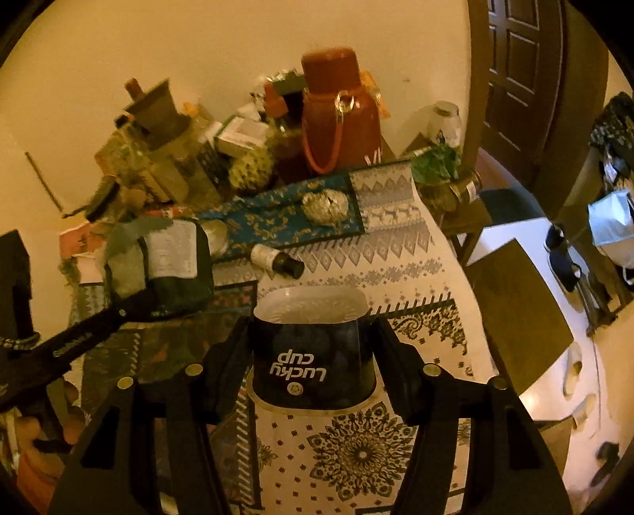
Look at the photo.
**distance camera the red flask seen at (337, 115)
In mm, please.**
243mm from the camera.

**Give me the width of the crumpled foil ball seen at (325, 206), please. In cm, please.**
6cm wide.

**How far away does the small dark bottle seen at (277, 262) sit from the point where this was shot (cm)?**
Close to 26cm.

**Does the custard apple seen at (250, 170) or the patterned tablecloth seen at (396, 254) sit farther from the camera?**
the custard apple

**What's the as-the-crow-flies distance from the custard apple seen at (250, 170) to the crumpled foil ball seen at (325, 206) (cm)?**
Looks like 13cm.

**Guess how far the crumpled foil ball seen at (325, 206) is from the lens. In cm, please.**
Somewhere near 27cm.

